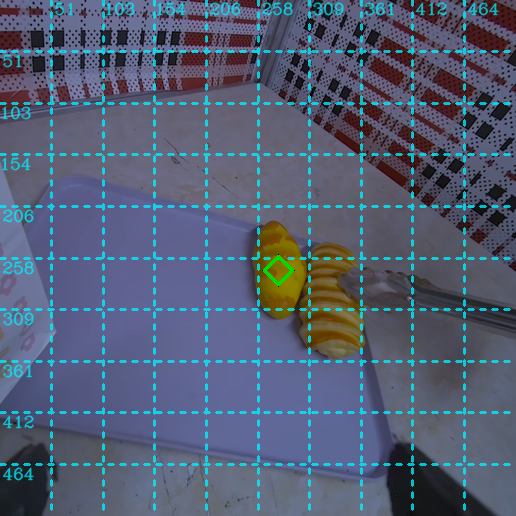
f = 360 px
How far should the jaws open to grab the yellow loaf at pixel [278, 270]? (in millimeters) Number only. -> 59
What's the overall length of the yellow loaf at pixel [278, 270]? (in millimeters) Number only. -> 116
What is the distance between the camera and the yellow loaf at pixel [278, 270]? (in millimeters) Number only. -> 387
